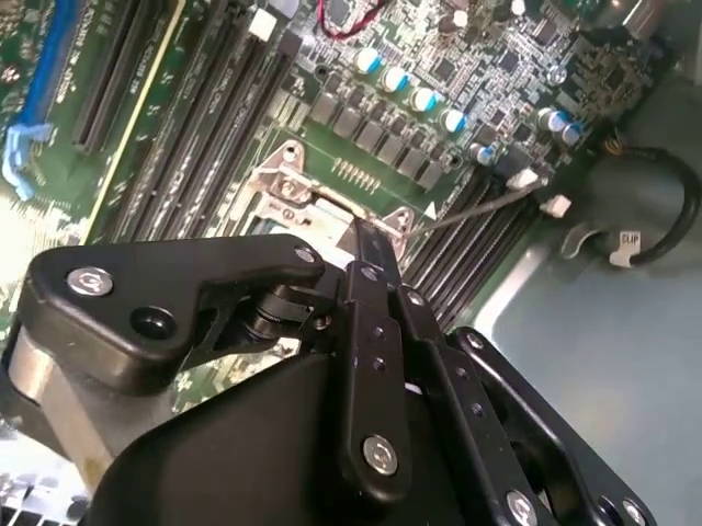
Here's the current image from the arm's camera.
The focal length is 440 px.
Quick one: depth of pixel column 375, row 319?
Maybe 9.6 cm.

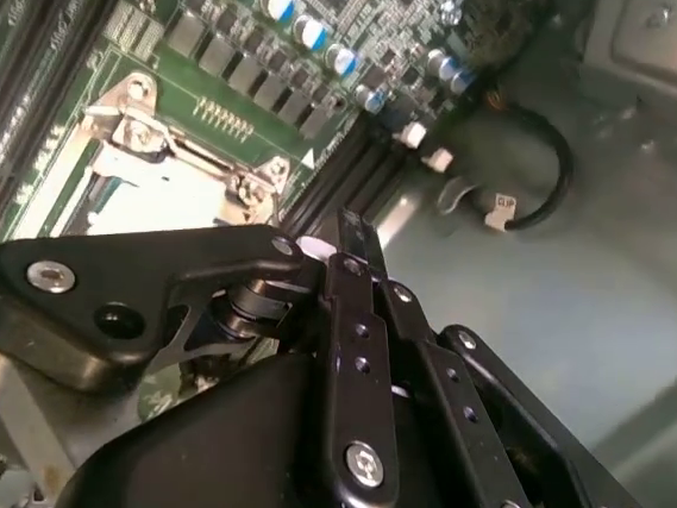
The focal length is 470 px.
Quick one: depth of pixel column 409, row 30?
Maybe 16.7 cm.

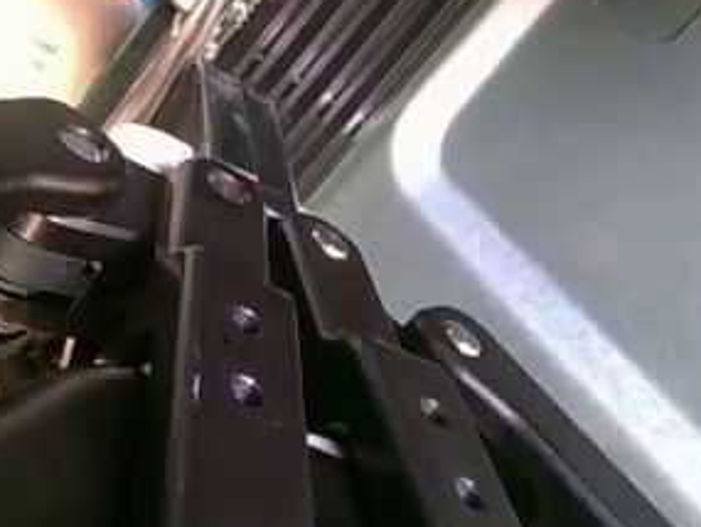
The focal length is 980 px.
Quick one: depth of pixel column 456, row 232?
Maybe 18.6 cm.

